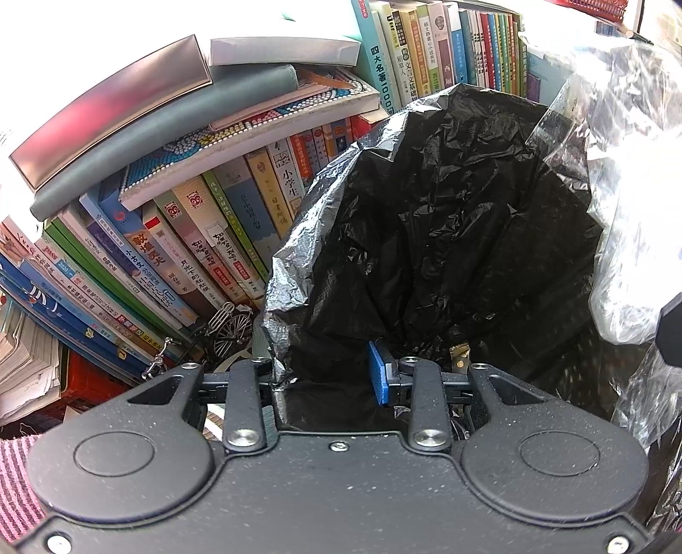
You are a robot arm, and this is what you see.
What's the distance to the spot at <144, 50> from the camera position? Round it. 18 centimeters
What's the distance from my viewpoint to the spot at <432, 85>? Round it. 29 centimeters
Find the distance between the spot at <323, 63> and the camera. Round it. 23 centimeters
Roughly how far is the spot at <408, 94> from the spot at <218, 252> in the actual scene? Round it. 24 centimeters
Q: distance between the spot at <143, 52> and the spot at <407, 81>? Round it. 23 centimeters
